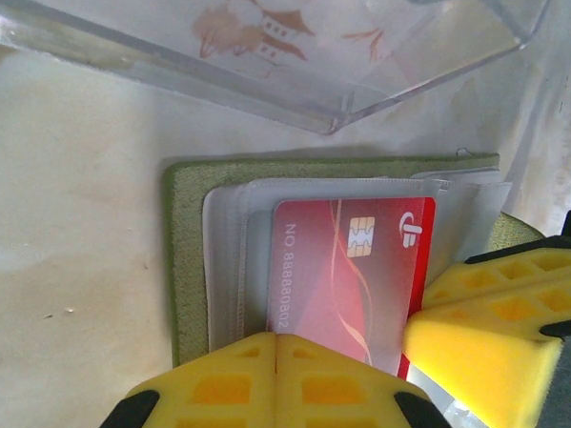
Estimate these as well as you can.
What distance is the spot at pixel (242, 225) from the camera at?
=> about 81 mm
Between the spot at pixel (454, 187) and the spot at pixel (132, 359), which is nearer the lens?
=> the spot at pixel (132, 359)
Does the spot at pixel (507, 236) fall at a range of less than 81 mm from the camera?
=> no
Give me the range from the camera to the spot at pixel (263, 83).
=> about 86 mm
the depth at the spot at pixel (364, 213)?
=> about 98 mm
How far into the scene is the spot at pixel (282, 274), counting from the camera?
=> about 88 mm
